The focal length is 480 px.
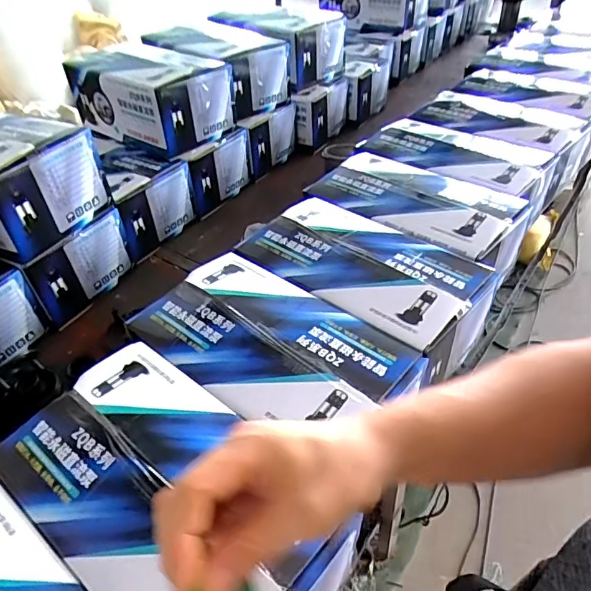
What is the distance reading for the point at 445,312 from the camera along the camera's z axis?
72.6cm

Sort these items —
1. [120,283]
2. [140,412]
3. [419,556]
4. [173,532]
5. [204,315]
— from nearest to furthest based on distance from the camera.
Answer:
[173,532] → [140,412] → [204,315] → [120,283] → [419,556]

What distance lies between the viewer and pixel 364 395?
606 millimetres

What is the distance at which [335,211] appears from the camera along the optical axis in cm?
92.5

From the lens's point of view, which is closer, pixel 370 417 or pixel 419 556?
pixel 370 417

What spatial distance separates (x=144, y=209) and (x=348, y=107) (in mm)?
784

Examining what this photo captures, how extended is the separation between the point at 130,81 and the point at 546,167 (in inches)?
37.28

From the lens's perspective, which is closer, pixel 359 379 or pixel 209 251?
pixel 359 379

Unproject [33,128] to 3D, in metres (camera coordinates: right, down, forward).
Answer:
(-0.491, -0.313, 0.889)

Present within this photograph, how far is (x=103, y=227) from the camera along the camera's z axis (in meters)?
0.97

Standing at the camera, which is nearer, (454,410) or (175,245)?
(454,410)

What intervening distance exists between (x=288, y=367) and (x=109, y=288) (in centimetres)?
58.3

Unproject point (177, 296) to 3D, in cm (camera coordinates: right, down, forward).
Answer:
(-18.9, 0.1, 76.2)

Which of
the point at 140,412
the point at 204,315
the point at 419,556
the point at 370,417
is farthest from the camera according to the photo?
the point at 419,556

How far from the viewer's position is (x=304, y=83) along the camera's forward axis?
4.464ft

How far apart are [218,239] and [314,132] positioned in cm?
49.6

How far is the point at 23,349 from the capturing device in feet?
3.01

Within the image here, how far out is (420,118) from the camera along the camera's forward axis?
4.127 ft

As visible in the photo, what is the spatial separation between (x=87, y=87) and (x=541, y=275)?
6.417ft

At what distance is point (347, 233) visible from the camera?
86.0 centimetres

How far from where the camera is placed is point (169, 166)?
3.674ft

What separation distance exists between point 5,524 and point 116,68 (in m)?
0.97

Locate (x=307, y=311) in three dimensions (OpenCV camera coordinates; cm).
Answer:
(1.7, 2.5, 72.1)
